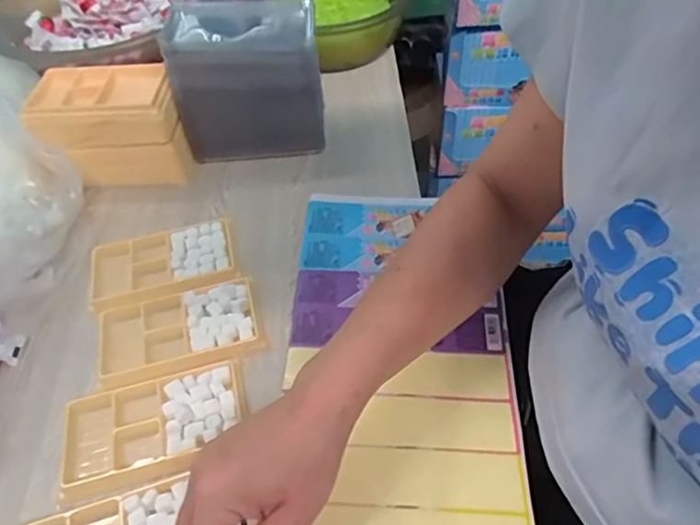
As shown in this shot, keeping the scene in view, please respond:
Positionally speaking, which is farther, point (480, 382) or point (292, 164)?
point (292, 164)

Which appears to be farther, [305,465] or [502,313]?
[502,313]

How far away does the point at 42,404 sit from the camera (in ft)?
1.458

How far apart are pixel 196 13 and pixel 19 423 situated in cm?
40.6

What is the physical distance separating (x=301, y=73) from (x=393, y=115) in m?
0.146

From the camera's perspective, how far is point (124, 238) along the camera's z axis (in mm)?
553

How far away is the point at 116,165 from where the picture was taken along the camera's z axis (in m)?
0.591

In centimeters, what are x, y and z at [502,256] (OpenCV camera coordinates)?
(11.2, -0.4, 41.7)

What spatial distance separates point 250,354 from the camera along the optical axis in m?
0.454

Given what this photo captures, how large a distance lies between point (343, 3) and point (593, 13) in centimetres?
60.7

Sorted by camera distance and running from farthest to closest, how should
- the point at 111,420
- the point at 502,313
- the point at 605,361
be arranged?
1. the point at 502,313
2. the point at 111,420
3. the point at 605,361

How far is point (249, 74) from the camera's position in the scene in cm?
54.6

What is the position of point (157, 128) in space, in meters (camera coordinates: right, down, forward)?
(-0.185, -0.128, 0.547)

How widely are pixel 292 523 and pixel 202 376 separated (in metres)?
0.160

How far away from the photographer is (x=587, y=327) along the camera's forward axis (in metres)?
0.390

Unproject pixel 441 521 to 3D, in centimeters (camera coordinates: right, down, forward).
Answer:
(5.8, 16.5, 36.4)

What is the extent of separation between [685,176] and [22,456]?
0.458 metres

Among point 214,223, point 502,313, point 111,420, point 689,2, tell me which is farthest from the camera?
point 214,223

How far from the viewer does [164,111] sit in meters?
0.549

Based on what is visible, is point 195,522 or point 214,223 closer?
point 195,522

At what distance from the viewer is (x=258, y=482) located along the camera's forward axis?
30.2 cm

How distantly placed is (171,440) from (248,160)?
1.050ft

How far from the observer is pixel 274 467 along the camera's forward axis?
1.003 feet
